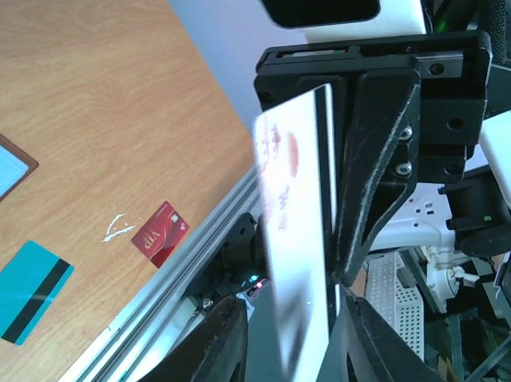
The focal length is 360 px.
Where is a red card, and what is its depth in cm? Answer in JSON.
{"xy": [164, 229], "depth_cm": 49.7}
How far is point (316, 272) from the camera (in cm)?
10.5
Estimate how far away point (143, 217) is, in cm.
47.6
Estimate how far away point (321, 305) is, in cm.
11.2
